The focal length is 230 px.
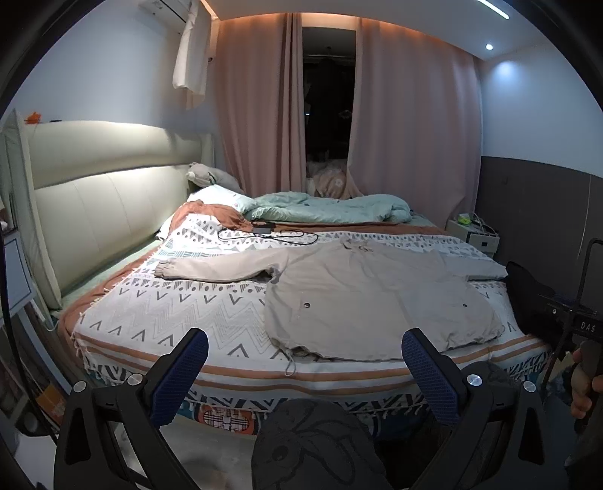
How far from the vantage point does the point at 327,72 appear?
1.75m

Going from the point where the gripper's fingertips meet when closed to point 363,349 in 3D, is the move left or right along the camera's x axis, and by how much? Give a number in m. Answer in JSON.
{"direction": "right", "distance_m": 0.120}

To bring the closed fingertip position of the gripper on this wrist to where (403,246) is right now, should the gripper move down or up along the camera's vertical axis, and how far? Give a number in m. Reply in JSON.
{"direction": "up", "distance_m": 0.113}

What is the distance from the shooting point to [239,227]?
126.2 centimetres

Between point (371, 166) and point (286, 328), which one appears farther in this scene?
point (371, 166)

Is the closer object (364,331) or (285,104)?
(364,331)

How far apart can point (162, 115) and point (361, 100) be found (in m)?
1.55

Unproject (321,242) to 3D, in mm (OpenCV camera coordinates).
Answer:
(88, -90, 1084)

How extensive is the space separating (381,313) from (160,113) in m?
1.75

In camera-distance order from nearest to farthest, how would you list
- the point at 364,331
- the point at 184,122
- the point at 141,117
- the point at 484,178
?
1. the point at 364,331
2. the point at 141,117
3. the point at 184,122
4. the point at 484,178

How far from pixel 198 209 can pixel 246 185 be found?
0.84 meters

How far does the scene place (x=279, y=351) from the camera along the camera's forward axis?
1.404ft

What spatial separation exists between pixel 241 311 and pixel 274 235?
2.178 ft

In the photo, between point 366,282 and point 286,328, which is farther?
point 366,282

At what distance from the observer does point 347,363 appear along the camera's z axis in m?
0.40

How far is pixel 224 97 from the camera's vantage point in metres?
1.59

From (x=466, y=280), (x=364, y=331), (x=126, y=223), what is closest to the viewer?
(x=364, y=331)

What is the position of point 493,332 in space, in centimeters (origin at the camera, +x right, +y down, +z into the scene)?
(47.7, 17.5, 41.6)

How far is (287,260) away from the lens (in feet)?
2.81

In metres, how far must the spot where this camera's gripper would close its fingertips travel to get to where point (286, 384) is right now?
0.31

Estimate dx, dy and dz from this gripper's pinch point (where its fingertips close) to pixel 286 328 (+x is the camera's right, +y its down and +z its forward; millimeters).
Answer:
(-36, 108, 359)

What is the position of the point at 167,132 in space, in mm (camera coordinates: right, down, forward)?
(-892, -859, 1166)

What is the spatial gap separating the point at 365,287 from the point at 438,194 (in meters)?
1.68

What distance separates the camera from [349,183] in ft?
5.93

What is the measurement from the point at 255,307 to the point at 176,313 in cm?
21.1

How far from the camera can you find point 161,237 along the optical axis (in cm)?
110.2

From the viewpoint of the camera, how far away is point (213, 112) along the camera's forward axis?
1.66 m
